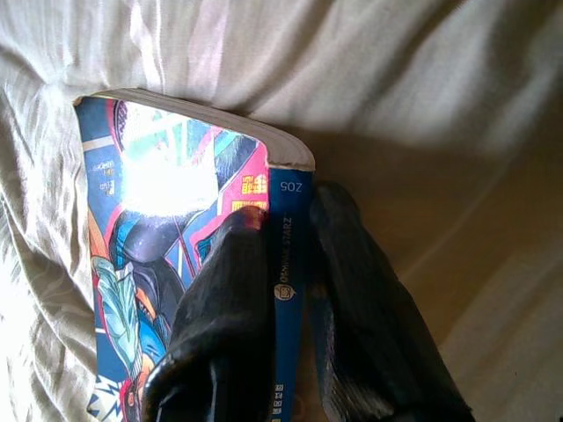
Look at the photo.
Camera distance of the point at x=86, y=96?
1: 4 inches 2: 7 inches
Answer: 2: 7 inches
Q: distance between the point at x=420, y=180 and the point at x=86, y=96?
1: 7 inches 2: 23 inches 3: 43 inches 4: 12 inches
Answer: 1: 7 inches
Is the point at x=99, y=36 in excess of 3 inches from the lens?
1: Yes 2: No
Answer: 1: Yes
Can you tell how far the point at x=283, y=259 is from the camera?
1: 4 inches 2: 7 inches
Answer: 1: 4 inches
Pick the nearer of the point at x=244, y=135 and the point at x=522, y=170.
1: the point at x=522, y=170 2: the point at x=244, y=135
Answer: 1: the point at x=522, y=170
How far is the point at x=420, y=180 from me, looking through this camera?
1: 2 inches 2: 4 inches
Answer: 2: 4 inches
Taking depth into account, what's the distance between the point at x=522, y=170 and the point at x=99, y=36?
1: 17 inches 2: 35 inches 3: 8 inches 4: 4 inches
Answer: 3: 8 inches
